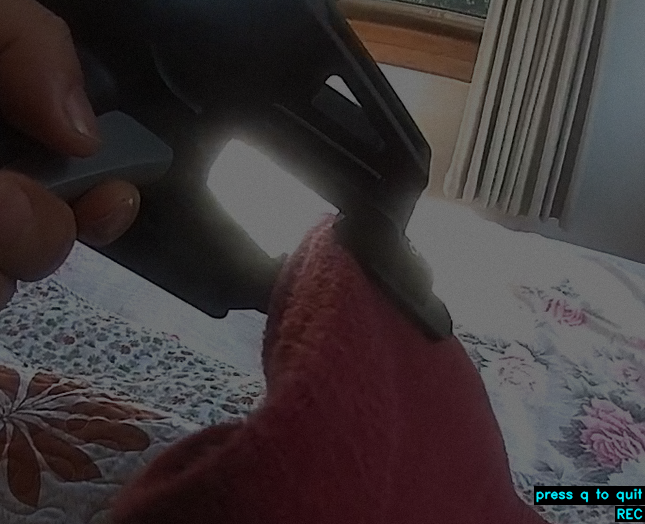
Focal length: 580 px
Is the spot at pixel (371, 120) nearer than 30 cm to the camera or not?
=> Yes.
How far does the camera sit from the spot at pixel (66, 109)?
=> 10.8 cm.
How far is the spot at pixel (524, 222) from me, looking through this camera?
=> 165.1 cm.
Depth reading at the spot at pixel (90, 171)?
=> 12.4 cm.
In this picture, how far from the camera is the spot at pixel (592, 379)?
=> 78.1 cm.
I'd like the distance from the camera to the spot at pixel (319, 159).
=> 16.1 cm.
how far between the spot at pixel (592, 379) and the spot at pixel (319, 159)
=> 76.2 cm.
